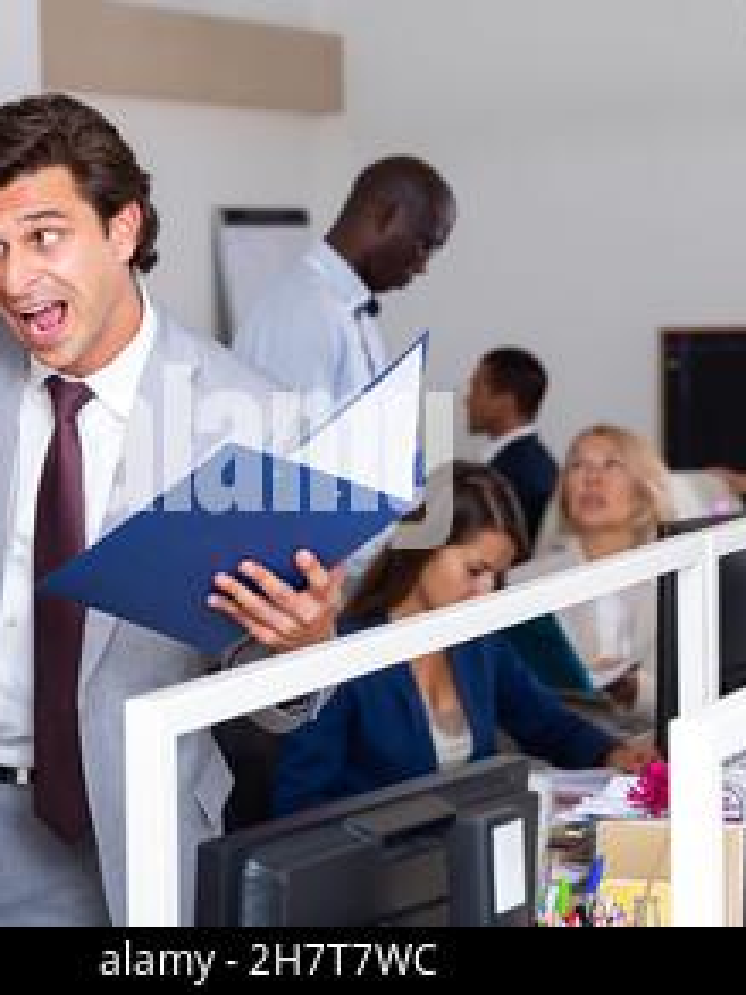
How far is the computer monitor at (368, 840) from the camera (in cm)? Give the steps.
Opposite edges: (200, 847), (539, 843)
Actual size ≈ 25.6 cm
Size in the image = √((539 − 200)² + (847 − 843)²) = 339 px
Focal length ≈ 2400 px
Depth = focal length × actual size ÷ size in the image = 2400 × 25.6 ÷ 339 = 181.2 cm
